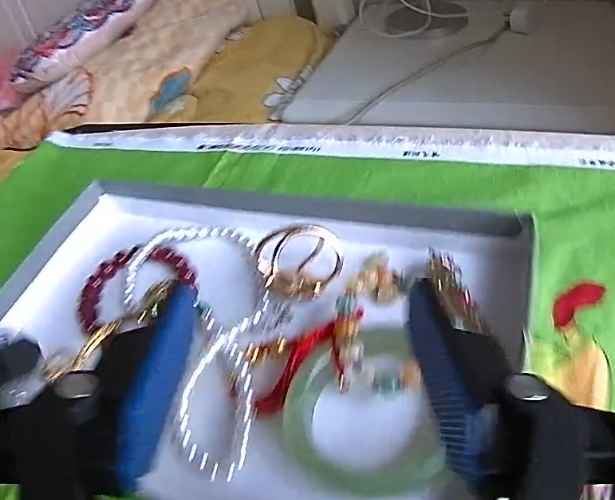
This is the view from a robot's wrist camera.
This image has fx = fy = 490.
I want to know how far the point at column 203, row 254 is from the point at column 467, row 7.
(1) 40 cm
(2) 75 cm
2
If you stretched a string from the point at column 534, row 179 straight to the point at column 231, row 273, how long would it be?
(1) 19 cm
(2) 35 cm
1
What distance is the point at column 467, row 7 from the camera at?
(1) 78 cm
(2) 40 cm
1
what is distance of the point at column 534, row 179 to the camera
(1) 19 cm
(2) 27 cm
2
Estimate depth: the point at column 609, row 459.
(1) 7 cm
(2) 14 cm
1
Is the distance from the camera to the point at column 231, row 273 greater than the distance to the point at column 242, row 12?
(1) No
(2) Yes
1
